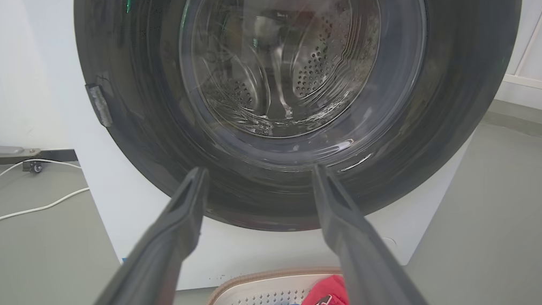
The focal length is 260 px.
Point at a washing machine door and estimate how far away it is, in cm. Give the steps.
Location: (145, 131)
Opposite edges: (90, 101), (491, 101)
Span in the image = 491 - 90 = 401 px
Physical span ≈ 48.8 cm
Depth = focal length × physical span / span in the image = 260 × 48.8 / 401 = 31.6 cm
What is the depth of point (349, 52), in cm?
37.6
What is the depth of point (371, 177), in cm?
39.4
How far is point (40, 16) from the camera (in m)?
0.264
